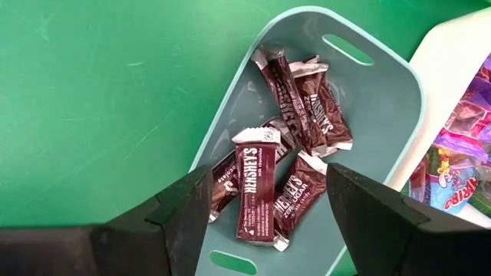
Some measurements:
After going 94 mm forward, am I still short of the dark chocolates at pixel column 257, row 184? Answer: No.
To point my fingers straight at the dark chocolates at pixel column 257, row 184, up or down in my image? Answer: To point right at the dark chocolates at pixel column 257, row 184, the image-frame shift for the gripper is down.
